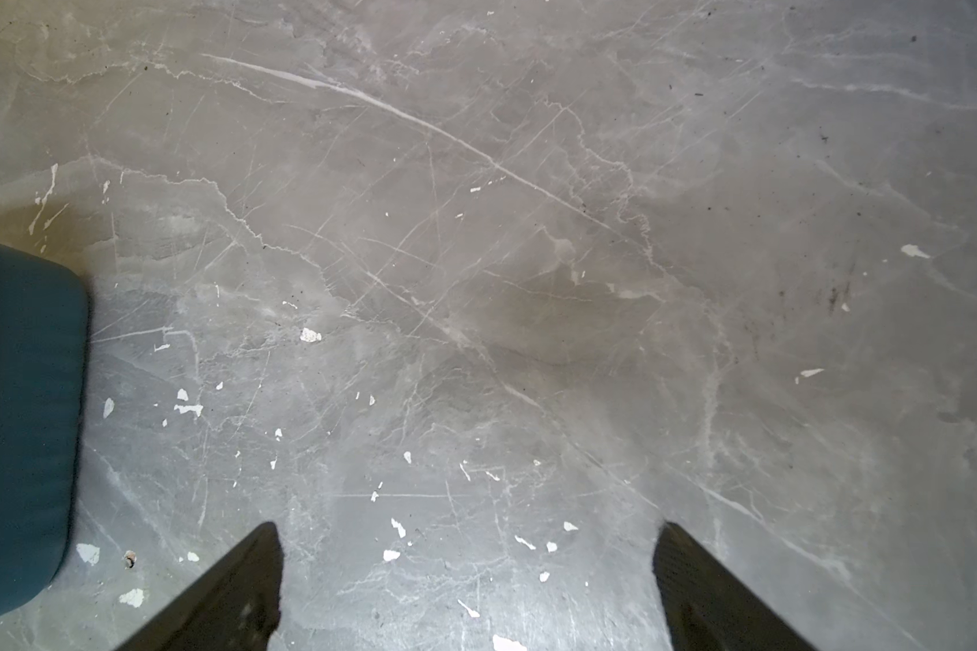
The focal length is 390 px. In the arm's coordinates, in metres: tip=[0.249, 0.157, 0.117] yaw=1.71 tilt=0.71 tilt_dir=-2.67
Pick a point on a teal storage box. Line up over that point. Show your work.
Teal storage box: at (37, 413)
Where the gripper would land: (519, 473)
Error right in the picture ≈ -0.308 m
Error up in the picture ≈ 0.025 m
Picture right, in the arm's axes = (cos(yaw), sin(yaw)) = (cos(1.71), sin(1.71)) = (-0.139, 0.990)
Picture up, in the arm's axes = (-sin(yaw), cos(yaw)) = (-0.990, -0.139)
Move = error right × picture right + error up × picture up = -0.308 × (-0.139, 0.990) + 0.025 × (-0.990, -0.139) = (0.018, -0.308) m
New position = tip + move = (0.249, 0.157) + (0.018, -0.308) = (0.267, -0.151) m
Distance to move = √(0.018² + (-0.308)²) = 0.309 m
Already lined up (within 0.02 m)? 0.309 ≥ 0.02, so no
